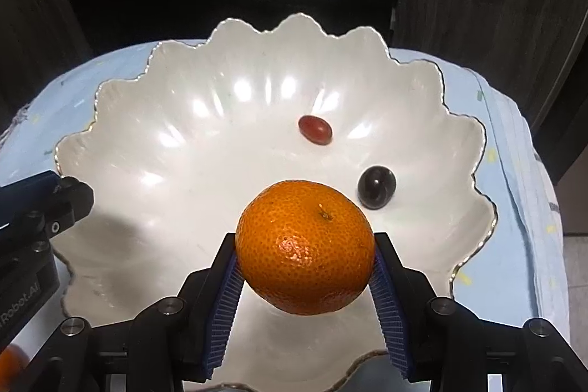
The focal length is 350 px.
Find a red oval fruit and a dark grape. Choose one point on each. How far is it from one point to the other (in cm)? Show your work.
Red oval fruit: at (315, 129), depth ≈ 26.3 cm
Dark grape: at (377, 187), depth ≈ 21.9 cm
Difference in the image plane ≈ 5.6 cm
Depth difference = 26.3 − 21.9 = 4.4 cm
Total distance = √(difference in the image plane² + depth difference²) = √(5.6² + 4.4²) = 7.1 cm
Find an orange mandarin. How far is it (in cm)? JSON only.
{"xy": [305, 247], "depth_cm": 9.2}
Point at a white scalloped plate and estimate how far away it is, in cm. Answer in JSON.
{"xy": [201, 166], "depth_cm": 26.3}
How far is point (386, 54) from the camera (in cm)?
25.5
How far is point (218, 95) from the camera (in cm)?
29.0
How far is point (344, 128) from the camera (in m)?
0.272
